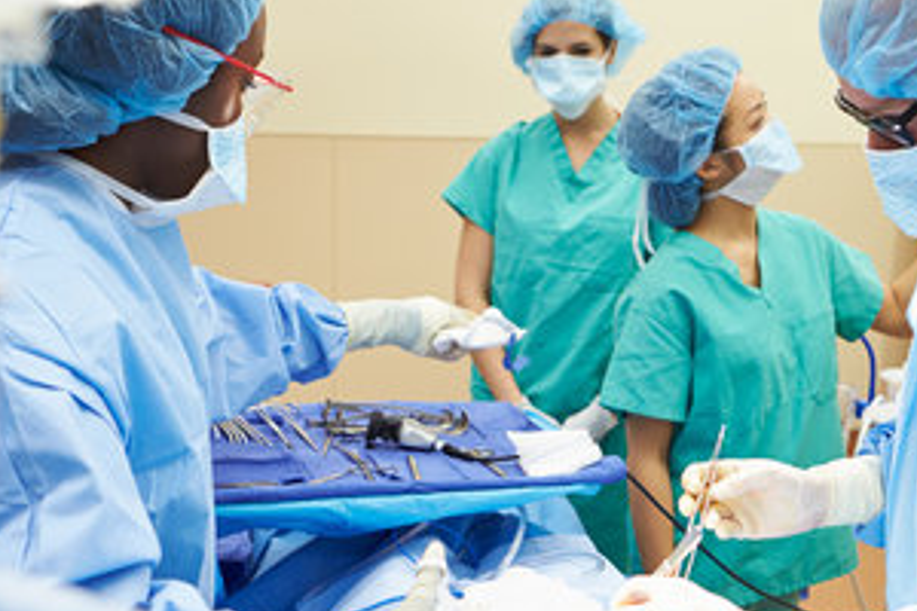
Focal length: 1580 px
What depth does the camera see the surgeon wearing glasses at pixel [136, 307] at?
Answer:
Somewhere near 136.7 cm.
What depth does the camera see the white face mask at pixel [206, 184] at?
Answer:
Somewhere near 148.0 cm.
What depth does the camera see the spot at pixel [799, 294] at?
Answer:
Somewhere near 210.7 cm.
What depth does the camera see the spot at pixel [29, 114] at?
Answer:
Somewhere near 133.3 cm.
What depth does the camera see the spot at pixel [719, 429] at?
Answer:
Somewhere near 202.6 cm.
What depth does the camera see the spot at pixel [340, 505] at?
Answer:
Somewhere near 166.5 cm.
